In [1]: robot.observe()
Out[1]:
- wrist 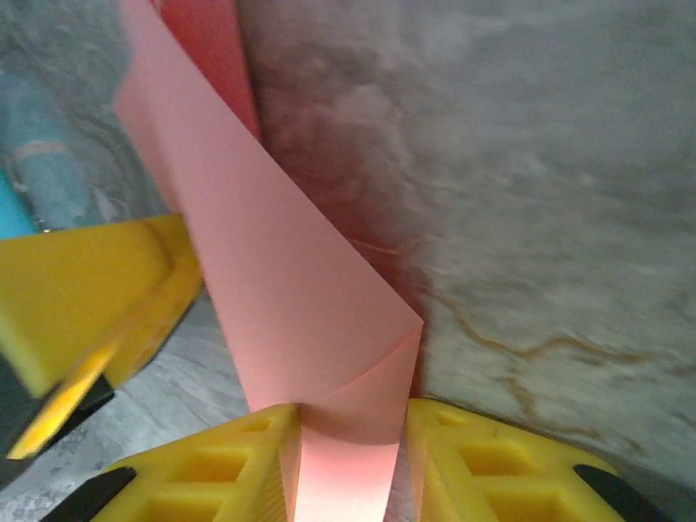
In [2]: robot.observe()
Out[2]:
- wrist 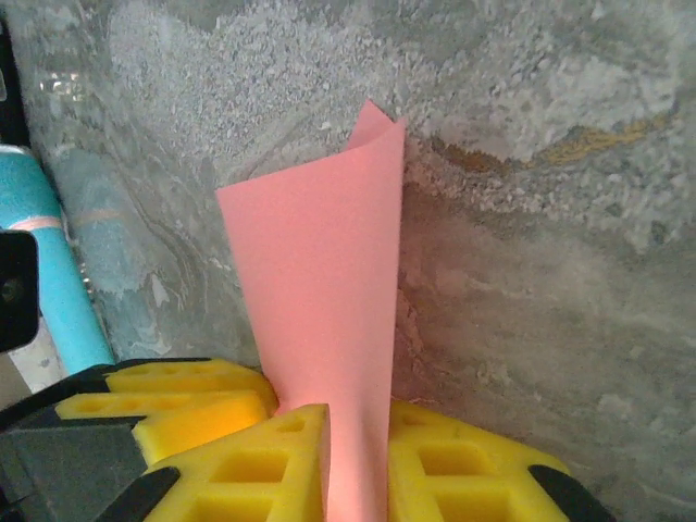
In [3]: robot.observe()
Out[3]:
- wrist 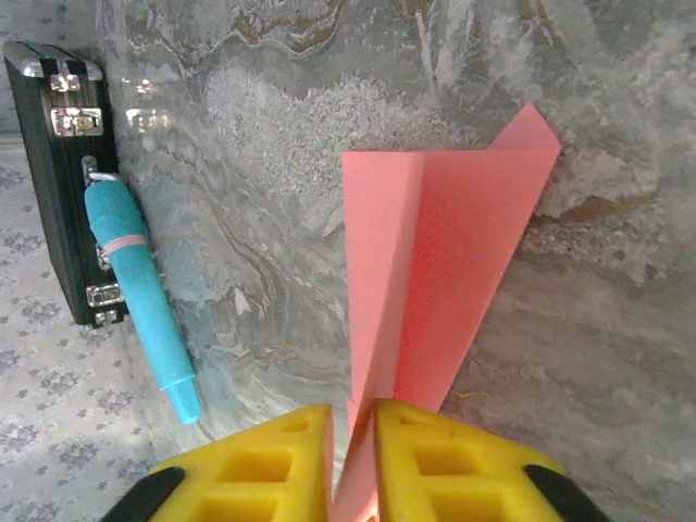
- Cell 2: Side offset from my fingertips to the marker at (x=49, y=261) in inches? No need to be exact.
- 9 inches left
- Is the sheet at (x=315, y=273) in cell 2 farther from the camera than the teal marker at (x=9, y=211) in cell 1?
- no
